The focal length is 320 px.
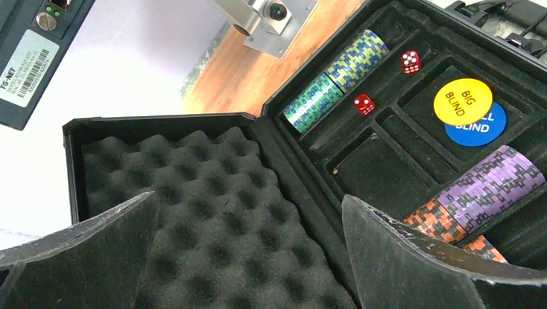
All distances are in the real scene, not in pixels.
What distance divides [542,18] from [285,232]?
0.301 meters

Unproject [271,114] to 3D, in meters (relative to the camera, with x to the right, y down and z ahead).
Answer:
(-0.003, -0.051, 0.414)

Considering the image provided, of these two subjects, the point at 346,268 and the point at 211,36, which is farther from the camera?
the point at 211,36

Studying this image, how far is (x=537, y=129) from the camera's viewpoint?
0.897 ft

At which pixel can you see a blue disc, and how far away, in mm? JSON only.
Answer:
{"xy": [475, 126], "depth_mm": 304}

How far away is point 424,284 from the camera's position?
75 mm

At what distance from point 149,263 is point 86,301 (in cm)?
16.8

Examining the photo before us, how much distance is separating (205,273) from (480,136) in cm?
27.3

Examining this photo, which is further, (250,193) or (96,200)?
(250,193)

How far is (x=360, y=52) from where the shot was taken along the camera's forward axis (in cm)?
36.6

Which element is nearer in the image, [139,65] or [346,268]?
[346,268]

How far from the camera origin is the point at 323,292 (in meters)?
0.273

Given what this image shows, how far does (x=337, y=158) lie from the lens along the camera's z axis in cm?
37.1

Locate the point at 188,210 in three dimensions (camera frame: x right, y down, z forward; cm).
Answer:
(-7.9, 5.2, 29.6)

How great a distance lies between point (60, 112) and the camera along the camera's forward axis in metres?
0.544

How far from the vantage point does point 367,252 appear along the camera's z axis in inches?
4.49

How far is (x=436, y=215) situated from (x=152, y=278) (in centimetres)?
23.3

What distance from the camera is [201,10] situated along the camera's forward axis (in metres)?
0.586
